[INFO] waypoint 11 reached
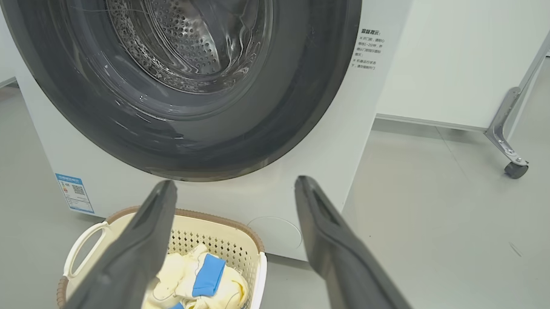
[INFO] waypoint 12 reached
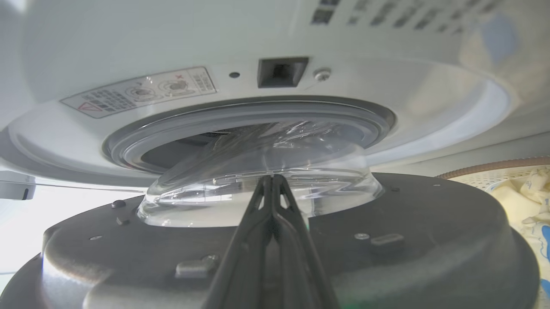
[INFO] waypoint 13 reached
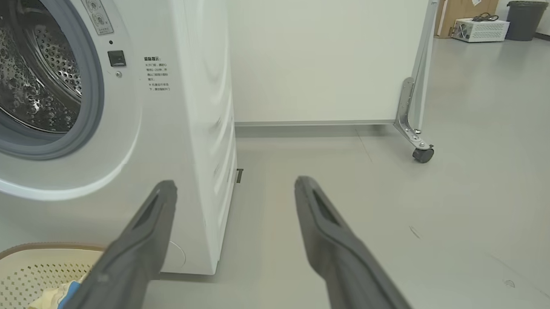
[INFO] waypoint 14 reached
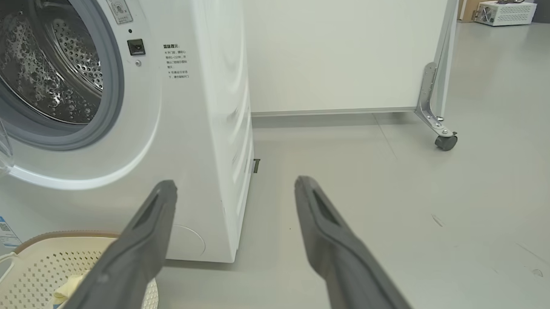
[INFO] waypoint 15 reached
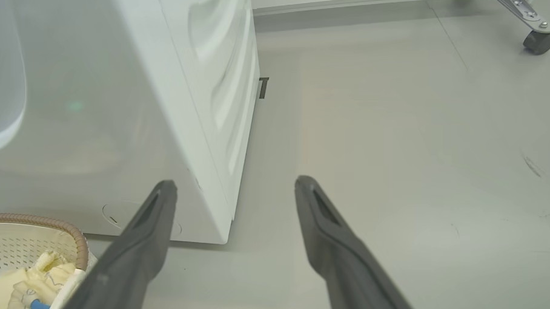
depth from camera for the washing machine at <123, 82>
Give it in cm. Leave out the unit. 20.7
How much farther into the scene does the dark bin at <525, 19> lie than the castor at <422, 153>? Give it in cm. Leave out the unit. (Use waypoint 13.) 162.2
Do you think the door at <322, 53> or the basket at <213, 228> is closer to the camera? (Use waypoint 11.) door
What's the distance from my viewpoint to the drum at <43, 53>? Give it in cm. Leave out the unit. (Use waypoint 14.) 56.8
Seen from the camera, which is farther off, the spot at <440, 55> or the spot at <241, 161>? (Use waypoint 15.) spot at <440, 55>
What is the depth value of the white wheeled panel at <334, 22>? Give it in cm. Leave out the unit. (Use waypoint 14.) 97.2
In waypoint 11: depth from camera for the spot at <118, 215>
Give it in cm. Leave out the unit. 51.1
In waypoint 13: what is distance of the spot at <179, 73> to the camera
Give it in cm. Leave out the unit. 39.0
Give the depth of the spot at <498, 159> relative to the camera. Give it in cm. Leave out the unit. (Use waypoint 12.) 29.8
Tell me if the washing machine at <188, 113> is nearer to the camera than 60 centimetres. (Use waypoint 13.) Yes.
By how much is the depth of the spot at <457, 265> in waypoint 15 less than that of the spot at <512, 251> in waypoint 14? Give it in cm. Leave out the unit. 25.8
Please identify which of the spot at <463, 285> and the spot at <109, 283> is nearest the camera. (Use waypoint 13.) spot at <109, 283>
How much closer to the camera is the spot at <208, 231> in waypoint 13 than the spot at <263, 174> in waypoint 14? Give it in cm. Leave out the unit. 38.7
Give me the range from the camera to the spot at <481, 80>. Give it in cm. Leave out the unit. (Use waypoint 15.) 66.0
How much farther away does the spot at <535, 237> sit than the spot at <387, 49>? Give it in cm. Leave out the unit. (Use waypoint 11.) 43.5
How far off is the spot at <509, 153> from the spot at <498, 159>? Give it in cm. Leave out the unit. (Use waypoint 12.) 1.5
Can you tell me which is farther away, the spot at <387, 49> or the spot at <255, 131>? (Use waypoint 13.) spot at <255, 131>
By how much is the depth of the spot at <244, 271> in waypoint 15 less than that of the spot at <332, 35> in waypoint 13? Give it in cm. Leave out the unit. 56.6
